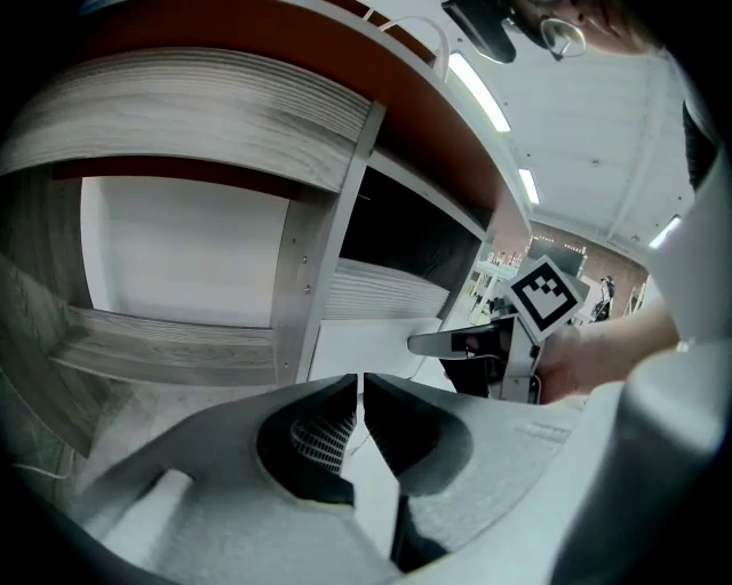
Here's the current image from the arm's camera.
camera range to the grey upright post at column 333, row 251 (cm):
12.2
depth at pixel column 349, row 167 (cm):
10.0
which nearer pixel column 442, row 251 vs pixel column 277, row 166:
pixel column 277, row 166
depth of pixel column 355, row 301 (cm):
16.8
distance between pixel column 355, row 301 and the grey upright post at column 333, row 251 (cm):
6.1
pixel column 488, row 258 depth estimate (cm):
188.0
pixel column 240, row 245 farther than pixel column 467, row 251 by (cm):
8.0
pixel column 488, row 258 to pixel column 442, row 251 dist (cm):
220.8
